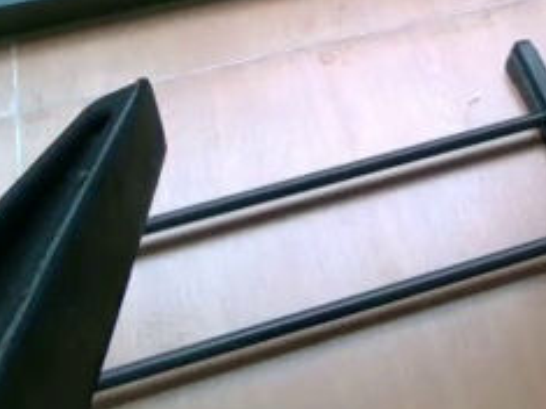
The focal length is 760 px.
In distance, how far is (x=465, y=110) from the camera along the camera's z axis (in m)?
0.976

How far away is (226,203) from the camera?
36.61 inches

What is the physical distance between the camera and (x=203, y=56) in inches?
42.12

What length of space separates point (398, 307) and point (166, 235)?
293 mm

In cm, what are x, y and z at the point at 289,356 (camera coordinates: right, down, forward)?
(2.1, 16.5, 85.6)

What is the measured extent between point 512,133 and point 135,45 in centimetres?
53.5

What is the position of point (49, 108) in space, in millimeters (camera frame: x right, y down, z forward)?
(-291, -131, 1054)

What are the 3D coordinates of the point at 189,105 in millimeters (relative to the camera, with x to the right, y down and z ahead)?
(-108, -133, 1033)

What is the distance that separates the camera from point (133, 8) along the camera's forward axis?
3.702 ft

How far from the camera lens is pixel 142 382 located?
86.6 cm

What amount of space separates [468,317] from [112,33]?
2.088 ft

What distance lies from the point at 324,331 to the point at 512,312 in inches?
8.39

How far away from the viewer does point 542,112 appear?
0.923 metres

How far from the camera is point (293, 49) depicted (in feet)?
3.467

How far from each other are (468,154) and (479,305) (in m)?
0.201

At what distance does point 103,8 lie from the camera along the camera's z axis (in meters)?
1.119

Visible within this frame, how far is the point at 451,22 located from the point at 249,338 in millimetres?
531

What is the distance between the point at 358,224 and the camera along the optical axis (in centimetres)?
91.9
